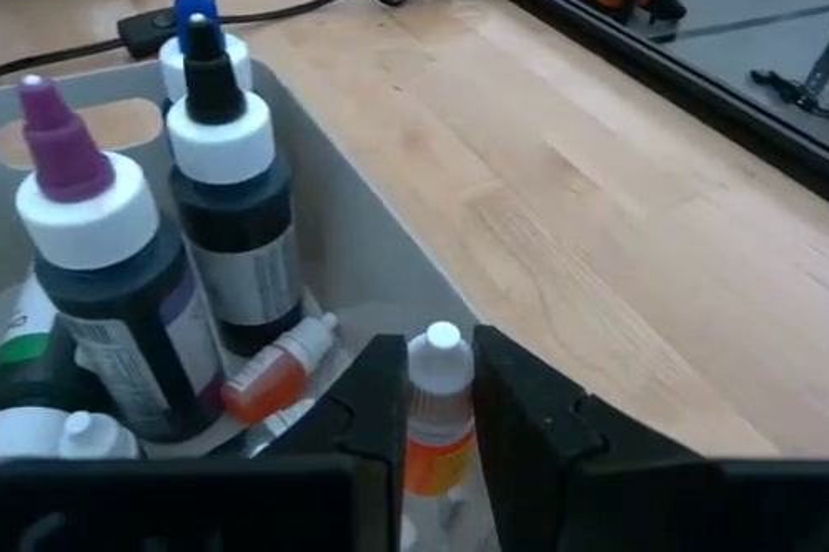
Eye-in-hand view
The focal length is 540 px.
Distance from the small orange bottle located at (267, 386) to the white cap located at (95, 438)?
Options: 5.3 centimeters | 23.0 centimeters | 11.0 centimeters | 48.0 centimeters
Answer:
5.3 centimeters
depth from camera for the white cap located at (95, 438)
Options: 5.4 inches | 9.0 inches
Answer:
5.4 inches
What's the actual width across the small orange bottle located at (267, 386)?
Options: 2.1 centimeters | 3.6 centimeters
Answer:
2.1 centimeters
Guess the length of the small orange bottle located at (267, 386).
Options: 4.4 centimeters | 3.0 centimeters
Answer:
4.4 centimeters
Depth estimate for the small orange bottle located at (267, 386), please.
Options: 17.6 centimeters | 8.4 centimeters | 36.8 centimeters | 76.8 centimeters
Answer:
17.6 centimeters
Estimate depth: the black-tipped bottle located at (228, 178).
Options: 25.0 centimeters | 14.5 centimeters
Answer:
14.5 centimeters
